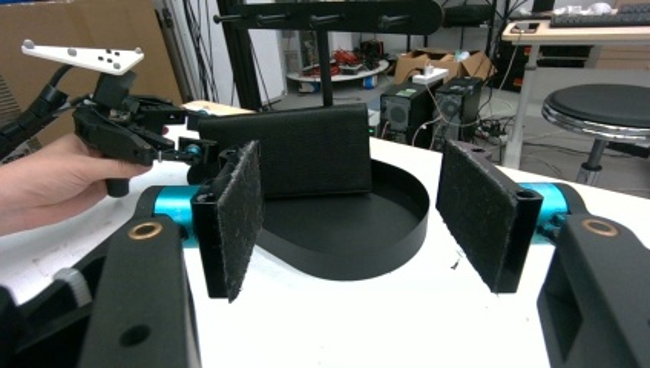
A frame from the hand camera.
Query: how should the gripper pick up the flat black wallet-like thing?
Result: close the pads gently on its thin edges and lift it straight up so it doesn't catch on anything.
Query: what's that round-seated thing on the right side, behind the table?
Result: a black stool
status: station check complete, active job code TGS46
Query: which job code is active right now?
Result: the active job code is TGS46.
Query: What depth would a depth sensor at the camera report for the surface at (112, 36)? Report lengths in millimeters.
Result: 1638
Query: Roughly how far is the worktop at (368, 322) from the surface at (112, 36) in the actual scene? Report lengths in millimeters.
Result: 1956
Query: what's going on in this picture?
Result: a gripper's two open jaws face a white table with a round black stand on it, while a hand holds another gripper device on the left and a cluttered room sits behind.
